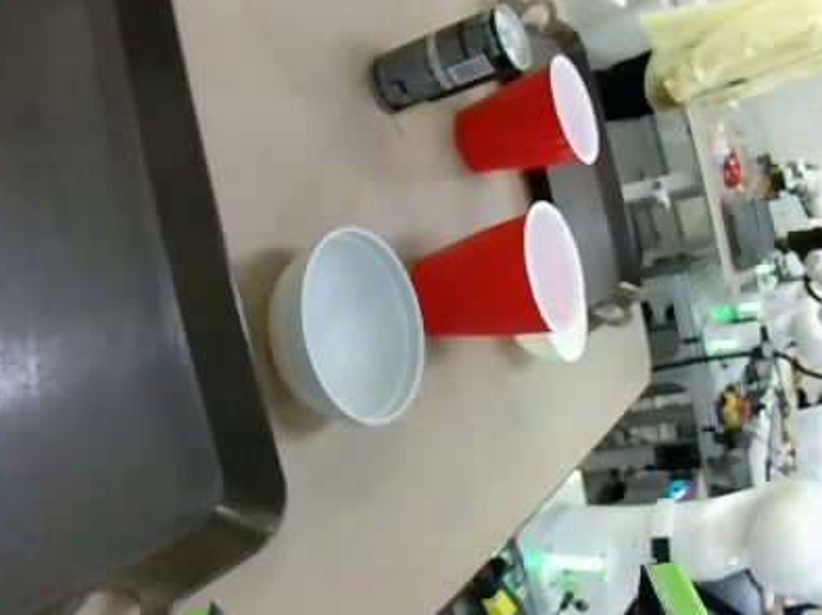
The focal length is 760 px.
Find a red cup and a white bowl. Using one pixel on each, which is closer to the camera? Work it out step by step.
Red cup: at (539, 121), depth ≈ 56.3 cm
White bowl: at (345, 313), depth ≈ 46.2 cm
Depths: 46.2 < 56.3
Closer: white bowl
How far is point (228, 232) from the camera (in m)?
0.407
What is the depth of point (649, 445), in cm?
255.3
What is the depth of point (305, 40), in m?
0.491
